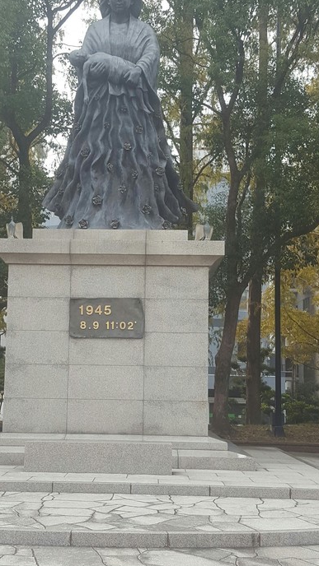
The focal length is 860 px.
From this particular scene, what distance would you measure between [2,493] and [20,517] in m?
1.46

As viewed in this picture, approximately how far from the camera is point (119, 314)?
1136 centimetres

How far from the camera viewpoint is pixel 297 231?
2025 cm

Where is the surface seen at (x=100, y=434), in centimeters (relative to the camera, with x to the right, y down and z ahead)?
(-76, 198, 1107)

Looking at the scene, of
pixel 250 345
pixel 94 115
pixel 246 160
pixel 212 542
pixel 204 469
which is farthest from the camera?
pixel 250 345

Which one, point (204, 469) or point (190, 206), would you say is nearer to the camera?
point (204, 469)

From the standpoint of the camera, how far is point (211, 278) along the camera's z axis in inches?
825

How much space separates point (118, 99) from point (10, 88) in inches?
312

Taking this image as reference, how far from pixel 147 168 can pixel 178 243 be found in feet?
5.27

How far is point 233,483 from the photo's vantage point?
8.90 meters

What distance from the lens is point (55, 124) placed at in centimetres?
2117

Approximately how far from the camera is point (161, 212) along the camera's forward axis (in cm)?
1277

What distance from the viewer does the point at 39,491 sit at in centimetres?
859

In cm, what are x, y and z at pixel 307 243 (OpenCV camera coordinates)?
(369, -99, 2178)

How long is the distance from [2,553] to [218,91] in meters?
15.0

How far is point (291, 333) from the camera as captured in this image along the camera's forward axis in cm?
2805

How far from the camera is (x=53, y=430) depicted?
1123 cm

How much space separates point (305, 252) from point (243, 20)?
20.8 ft

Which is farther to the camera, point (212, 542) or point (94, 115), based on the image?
point (94, 115)

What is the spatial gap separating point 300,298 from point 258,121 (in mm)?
39868

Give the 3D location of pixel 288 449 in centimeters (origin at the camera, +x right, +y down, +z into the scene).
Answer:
(280, 362, 1863)

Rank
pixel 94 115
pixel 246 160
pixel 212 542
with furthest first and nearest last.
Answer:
pixel 246 160 > pixel 94 115 > pixel 212 542
